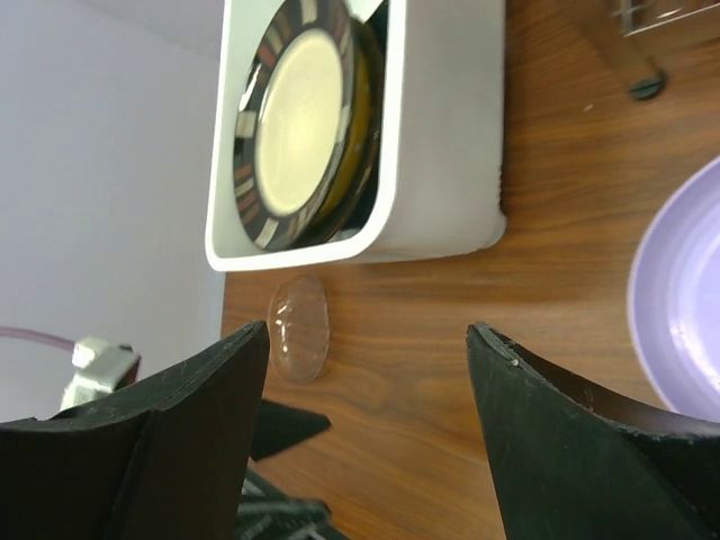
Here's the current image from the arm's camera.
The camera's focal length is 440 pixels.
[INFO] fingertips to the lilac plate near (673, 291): 23.5 centimeters.
